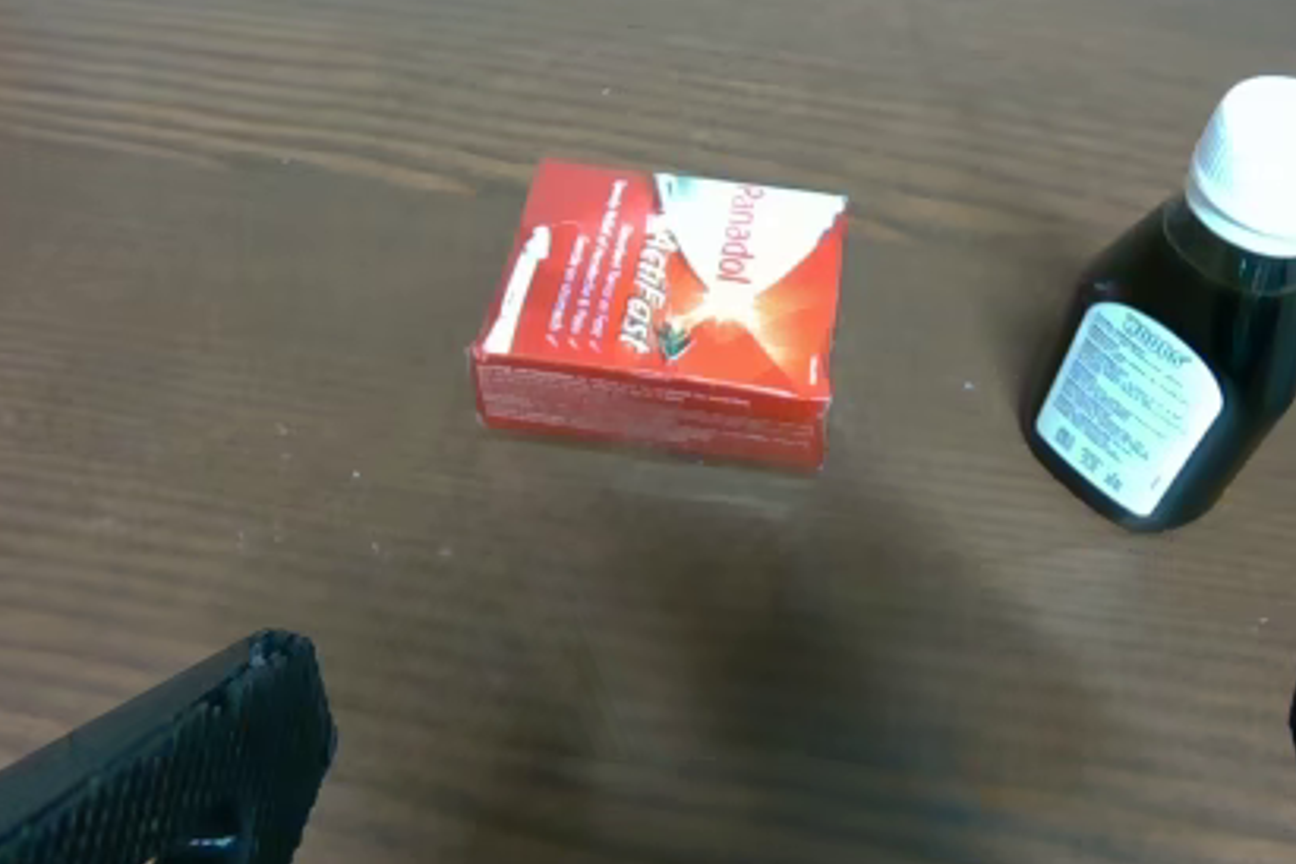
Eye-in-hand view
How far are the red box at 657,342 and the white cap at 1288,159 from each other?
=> 13.9 centimeters
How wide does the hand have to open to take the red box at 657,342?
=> 7.9 centimeters
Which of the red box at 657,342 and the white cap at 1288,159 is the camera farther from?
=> the red box
